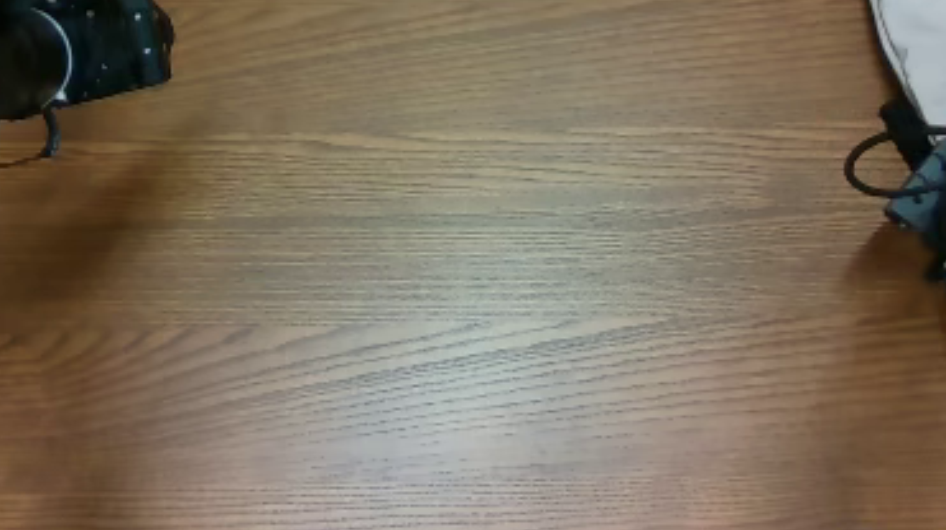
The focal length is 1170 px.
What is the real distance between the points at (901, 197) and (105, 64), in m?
0.554
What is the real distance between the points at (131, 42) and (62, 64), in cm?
5.3
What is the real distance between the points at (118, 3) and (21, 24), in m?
0.080
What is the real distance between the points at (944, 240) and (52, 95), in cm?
60.5
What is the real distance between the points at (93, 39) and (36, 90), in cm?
5.7
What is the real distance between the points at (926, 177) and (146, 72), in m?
0.543
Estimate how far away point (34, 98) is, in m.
0.651
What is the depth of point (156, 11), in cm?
75.5
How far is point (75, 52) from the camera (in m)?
0.680
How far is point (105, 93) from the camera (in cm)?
69.3
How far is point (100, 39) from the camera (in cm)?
68.8
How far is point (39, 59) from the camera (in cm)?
64.2
